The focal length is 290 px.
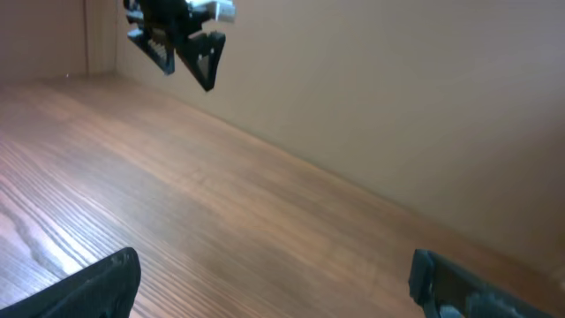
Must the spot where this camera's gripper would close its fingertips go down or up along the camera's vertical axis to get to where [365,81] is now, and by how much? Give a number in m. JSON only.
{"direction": "up", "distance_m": 0.244}

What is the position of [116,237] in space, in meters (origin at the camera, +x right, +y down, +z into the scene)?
(-0.287, 0.139, 0.501)

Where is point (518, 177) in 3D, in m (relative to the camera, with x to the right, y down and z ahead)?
(0.612, 0.050, 0.725)

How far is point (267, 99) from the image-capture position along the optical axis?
3.013 feet

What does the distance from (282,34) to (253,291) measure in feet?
2.20

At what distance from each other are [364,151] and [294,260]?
426mm

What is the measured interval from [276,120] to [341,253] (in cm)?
47.3

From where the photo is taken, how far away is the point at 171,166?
71.1 cm

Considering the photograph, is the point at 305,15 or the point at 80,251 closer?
the point at 80,251

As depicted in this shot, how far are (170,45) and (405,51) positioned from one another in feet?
1.96

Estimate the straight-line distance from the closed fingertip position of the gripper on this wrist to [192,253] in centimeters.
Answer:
47.4

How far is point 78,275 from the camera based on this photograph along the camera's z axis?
70mm

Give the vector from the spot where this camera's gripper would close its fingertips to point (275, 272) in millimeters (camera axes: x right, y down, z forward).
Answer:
(-7, 179, 441)

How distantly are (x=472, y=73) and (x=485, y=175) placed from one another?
27.1 cm

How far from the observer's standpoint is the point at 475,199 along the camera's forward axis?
78.4 cm

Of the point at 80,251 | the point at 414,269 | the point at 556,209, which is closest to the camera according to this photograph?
the point at 414,269

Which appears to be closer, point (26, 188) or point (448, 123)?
point (26, 188)

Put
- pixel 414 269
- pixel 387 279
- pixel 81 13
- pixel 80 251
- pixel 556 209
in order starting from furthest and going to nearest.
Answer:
pixel 81 13 → pixel 556 209 → pixel 387 279 → pixel 80 251 → pixel 414 269

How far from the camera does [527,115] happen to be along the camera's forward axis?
0.67 m

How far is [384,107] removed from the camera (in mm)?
788

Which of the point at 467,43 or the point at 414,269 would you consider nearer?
the point at 414,269

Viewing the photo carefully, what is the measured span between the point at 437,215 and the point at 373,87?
42.2cm

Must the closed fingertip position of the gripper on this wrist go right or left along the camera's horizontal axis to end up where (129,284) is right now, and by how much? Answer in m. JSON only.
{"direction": "left", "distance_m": 0.046}

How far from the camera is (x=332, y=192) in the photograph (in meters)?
0.83

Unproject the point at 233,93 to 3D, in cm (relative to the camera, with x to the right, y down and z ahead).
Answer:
(-15.4, -21.7, 95.7)

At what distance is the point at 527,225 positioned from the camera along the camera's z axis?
756 mm

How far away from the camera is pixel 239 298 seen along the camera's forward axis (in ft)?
1.55
